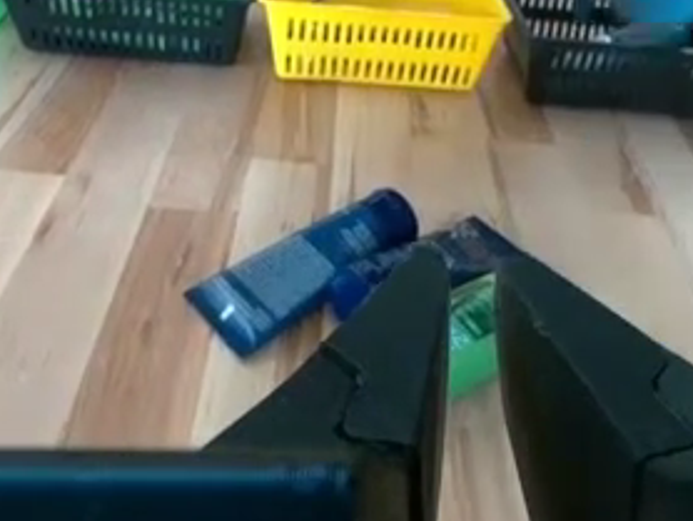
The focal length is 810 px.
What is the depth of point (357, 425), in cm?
6.2
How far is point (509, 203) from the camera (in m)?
0.432
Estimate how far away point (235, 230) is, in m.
0.385
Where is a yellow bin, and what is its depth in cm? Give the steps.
Pixel: (387, 16)
Edge pixels: (264, 6), (508, 24)
Apparent span = √((508 - 264)² + (24 - 6)²) = 245 px
True span ≈ 14.6 cm
Distance from the camera = focal length · true span / apparent span = 810 · 14.6 / 245 = 48.3 cm
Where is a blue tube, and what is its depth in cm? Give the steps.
Pixel: (260, 292)
Edge pixels: (213, 325), (413, 211)
Apparent span = √((413 - 213)² + (325 - 211)²) = 230 px
True span ≈ 10.1 cm
Distance from the camera = focal length · true span / apparent span = 810 · 10.1 / 230 = 35.6 cm
